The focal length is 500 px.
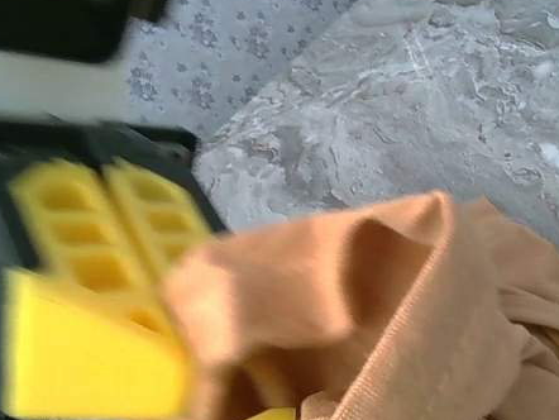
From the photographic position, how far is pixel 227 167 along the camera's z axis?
61.6 centimetres

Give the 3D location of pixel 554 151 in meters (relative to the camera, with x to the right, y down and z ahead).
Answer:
(0.209, -0.045, 0.371)

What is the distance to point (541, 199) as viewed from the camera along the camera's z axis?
34.8cm

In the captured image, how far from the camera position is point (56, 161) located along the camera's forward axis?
4.78 inches

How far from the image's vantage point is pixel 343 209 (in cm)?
45.4

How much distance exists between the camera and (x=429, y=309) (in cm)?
6.7

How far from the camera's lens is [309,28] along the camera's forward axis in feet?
2.60

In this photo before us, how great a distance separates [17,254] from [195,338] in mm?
38

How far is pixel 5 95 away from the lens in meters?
0.14

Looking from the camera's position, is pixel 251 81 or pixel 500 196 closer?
pixel 500 196

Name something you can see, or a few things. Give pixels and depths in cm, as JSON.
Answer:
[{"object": "shirt", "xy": [431, 345], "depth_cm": 6.7}]

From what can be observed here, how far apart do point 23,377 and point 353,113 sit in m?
0.49

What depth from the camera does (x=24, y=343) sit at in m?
0.09

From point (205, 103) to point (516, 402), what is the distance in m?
0.63

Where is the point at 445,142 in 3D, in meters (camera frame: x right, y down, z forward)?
(0.149, -0.060, 0.441)

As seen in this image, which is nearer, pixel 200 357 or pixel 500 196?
pixel 200 357

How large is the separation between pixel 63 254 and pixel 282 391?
0.05 metres

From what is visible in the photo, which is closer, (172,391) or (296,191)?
(172,391)
